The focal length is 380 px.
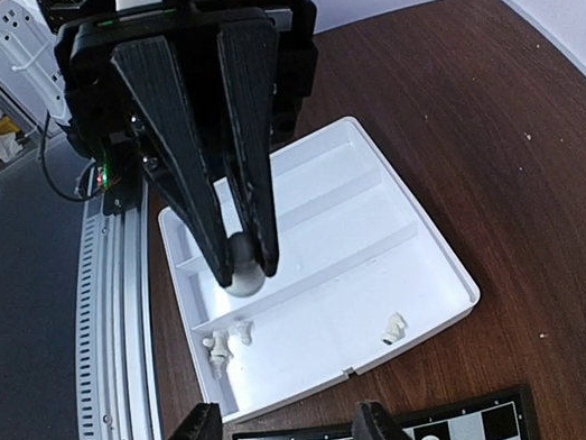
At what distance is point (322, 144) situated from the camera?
0.469 meters

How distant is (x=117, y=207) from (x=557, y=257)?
0.584m

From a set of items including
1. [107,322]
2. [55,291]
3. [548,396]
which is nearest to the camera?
[548,396]

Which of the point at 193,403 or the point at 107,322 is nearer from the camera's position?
the point at 193,403

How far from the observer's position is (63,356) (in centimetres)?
43.5

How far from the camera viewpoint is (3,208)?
2.128 ft

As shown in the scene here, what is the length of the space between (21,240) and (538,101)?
34.62 inches

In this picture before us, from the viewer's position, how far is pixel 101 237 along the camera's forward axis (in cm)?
52.2

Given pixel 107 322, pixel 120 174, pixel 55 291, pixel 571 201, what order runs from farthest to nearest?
pixel 120 174 → pixel 55 291 → pixel 107 322 → pixel 571 201

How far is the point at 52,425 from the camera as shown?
38.5 centimetres

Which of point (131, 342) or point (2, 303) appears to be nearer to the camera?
point (131, 342)

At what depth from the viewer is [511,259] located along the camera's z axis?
0.357 meters

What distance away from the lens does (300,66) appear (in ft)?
0.512

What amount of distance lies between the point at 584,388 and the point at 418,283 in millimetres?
211

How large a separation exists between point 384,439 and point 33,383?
22.07 inches

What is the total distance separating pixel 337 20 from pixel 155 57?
26.27 inches

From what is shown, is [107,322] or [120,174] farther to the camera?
[120,174]

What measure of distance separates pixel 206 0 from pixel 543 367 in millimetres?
395

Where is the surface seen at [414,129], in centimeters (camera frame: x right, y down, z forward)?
(15.9, -11.7, 47.2)

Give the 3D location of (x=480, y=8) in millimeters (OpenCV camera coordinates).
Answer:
(348, -387, 569)

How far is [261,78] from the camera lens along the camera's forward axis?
0.376 ft

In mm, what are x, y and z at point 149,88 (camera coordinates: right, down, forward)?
(-44, -40, 106)

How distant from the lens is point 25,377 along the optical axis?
1.416 ft
